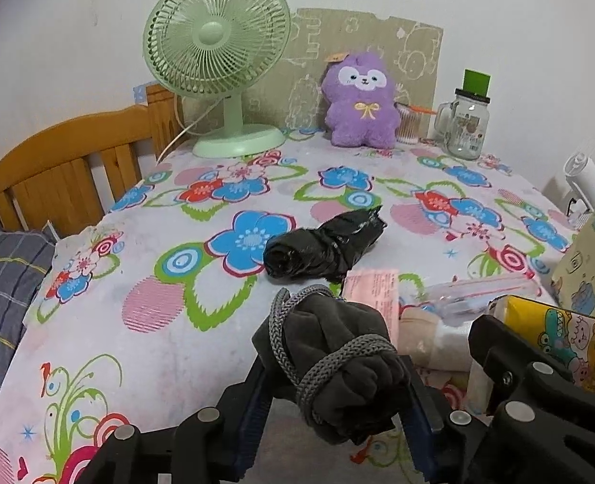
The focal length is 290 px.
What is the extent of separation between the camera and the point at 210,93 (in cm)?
39.9

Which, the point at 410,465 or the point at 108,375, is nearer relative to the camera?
the point at 410,465

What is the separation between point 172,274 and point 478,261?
0.910 feet

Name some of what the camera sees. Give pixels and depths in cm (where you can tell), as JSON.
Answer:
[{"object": "green fan", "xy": [218, 55], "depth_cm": 34.5}, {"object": "purple plush toy", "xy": [362, 100], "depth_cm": 47.7}, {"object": "wooden chair", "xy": [66, 179]}, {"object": "black rolled plastic bag", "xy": [323, 248], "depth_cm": 20.1}, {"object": "flowered tablecloth", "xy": [176, 255], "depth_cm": 25.5}]

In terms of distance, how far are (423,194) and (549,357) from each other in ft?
1.039

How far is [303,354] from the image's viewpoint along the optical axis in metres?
0.092

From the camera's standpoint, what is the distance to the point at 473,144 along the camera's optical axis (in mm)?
483

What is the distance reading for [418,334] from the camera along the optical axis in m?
0.155

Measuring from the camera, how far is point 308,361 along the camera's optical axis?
91mm

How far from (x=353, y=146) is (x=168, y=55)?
35.7cm

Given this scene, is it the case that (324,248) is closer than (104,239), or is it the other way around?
(324,248)

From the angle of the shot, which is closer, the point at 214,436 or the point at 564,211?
the point at 214,436

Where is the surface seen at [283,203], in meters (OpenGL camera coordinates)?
(-0.016, 0.043, -0.329)

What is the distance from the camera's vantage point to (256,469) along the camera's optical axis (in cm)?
11.3

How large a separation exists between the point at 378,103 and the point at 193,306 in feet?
1.517

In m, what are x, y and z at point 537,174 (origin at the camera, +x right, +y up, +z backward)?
(0.692, 0.234, -0.642)

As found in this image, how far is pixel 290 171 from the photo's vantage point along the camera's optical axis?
1.339 ft

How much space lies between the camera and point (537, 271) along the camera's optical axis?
226 millimetres
